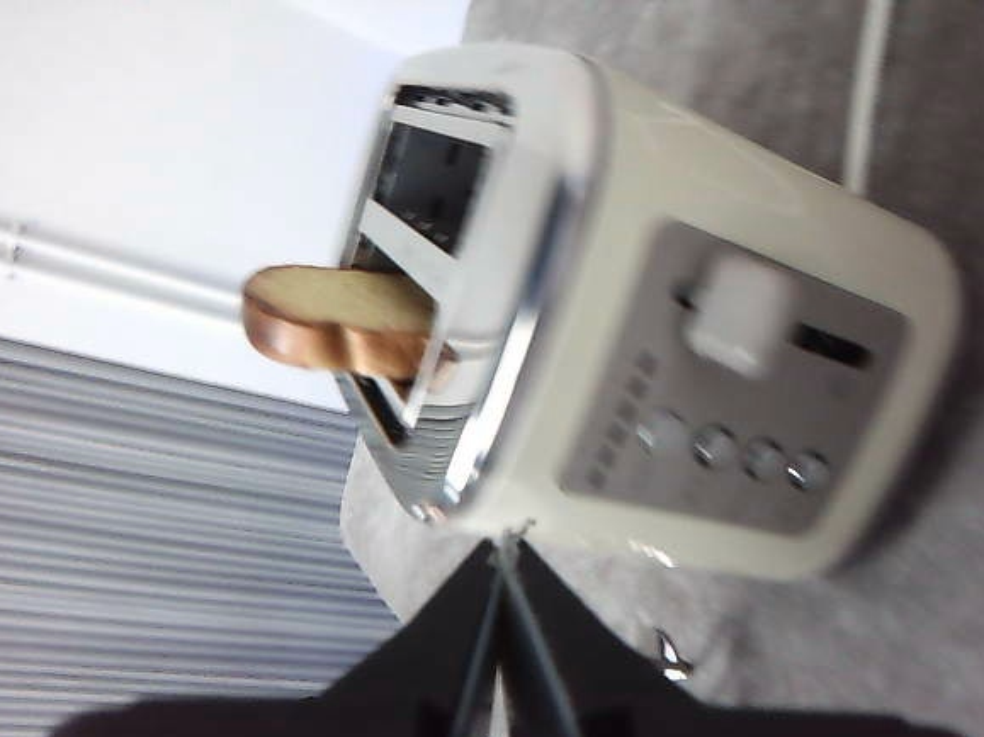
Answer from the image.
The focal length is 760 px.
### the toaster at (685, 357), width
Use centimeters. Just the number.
14

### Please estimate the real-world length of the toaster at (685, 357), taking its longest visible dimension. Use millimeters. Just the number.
269

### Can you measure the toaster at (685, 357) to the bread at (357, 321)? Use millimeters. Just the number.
124

